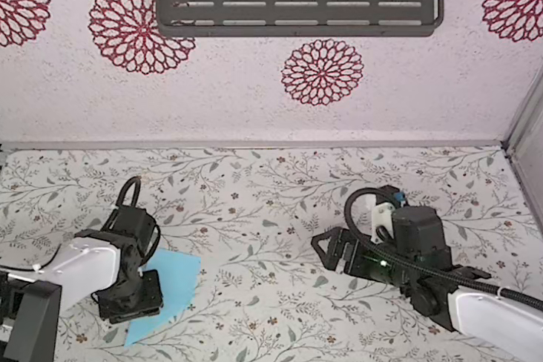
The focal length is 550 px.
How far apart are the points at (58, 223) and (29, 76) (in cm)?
31.4
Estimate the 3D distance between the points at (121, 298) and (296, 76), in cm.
60.4
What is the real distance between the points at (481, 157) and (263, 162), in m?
0.483
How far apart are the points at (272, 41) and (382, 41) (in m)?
0.218
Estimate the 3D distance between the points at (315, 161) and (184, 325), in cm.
47.8
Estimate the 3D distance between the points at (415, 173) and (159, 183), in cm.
55.5
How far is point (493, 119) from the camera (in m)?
1.250
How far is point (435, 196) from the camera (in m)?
1.154
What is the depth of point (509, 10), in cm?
104.3
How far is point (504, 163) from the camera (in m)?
1.219
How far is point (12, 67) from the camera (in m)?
1.117
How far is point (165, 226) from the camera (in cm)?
110.1
